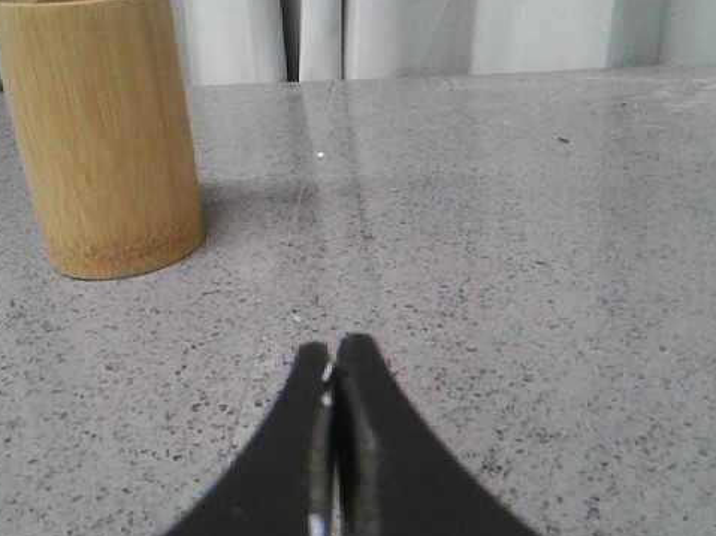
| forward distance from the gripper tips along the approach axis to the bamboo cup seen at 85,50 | 207 millimetres |
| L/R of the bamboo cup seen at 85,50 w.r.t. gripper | Left |
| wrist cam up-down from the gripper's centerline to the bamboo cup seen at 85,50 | 19 millimetres up |
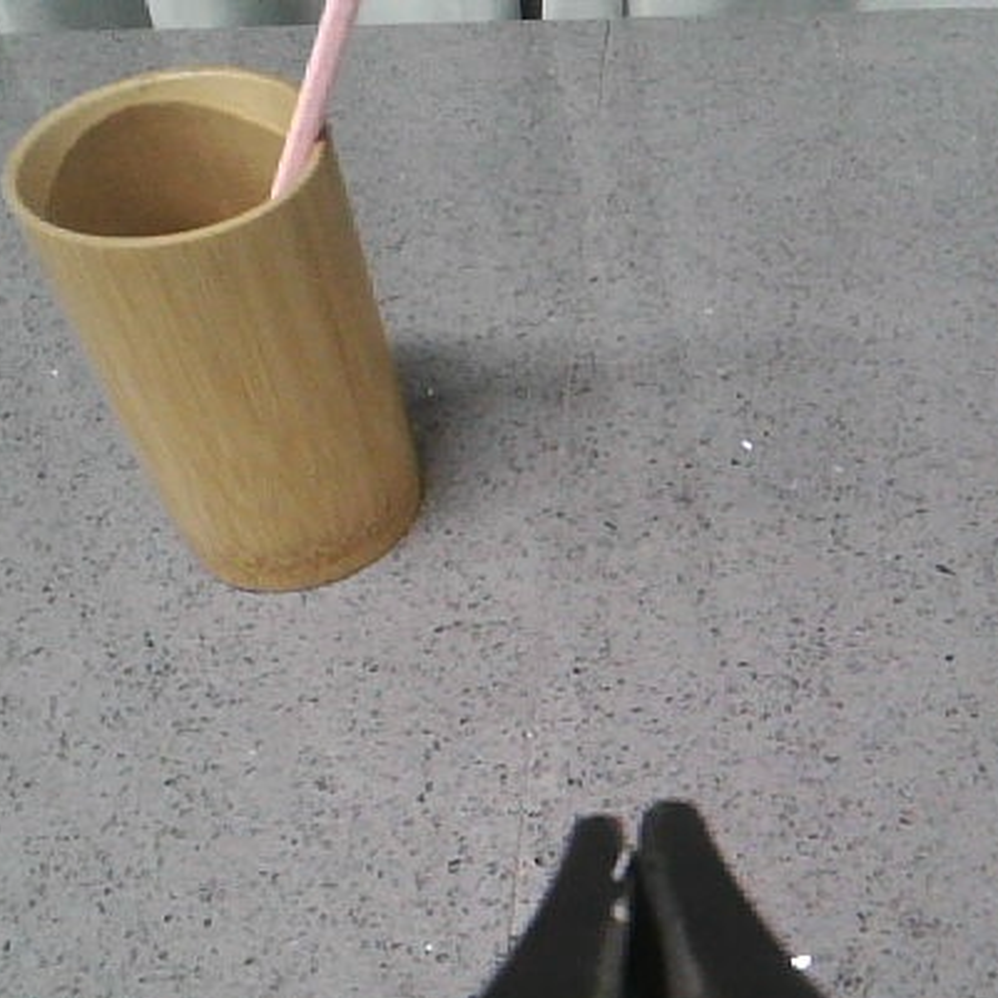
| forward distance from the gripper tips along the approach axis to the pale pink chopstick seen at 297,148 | 218 millimetres |
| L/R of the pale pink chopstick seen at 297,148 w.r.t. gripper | Left |
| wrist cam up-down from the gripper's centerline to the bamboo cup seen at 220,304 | 27 millimetres up |
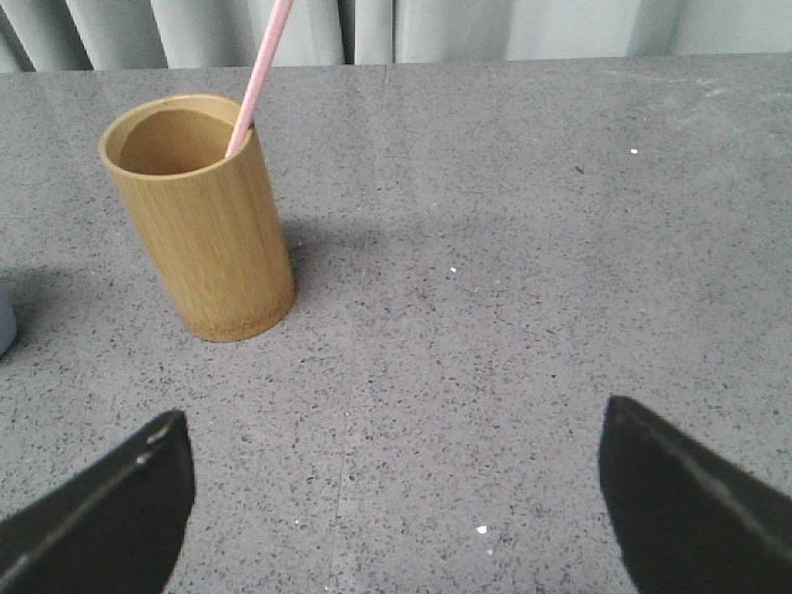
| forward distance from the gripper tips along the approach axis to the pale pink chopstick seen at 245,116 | 222 millimetres |
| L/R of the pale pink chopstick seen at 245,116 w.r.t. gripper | Left |
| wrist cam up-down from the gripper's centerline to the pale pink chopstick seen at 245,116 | 41 millimetres up |
